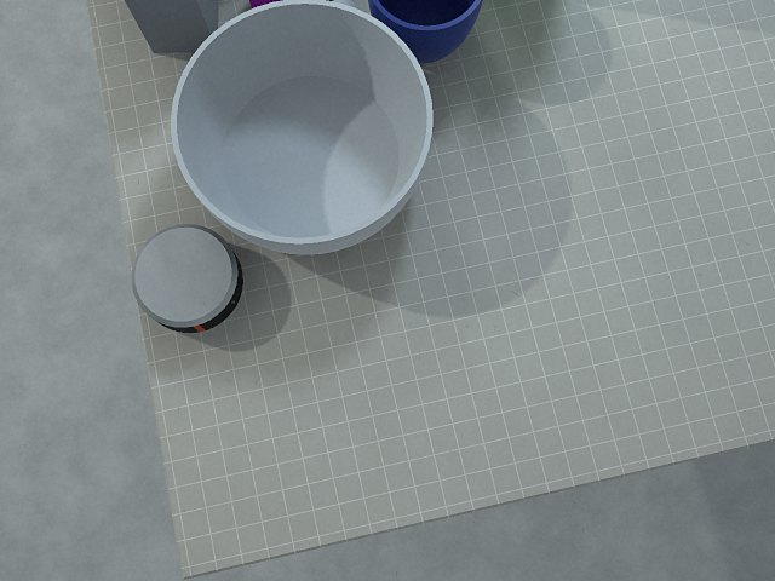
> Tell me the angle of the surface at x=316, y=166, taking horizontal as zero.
approximately 0°
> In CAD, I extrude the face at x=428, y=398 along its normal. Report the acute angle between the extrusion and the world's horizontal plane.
approximately 90°
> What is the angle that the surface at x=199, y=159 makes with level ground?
approximately 74°
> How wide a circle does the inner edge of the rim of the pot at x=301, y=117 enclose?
approximately 0.19 metres
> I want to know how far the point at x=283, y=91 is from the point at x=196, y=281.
approximately 0.19 metres
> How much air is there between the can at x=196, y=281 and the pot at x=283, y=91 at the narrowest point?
approximately 0.01 metres
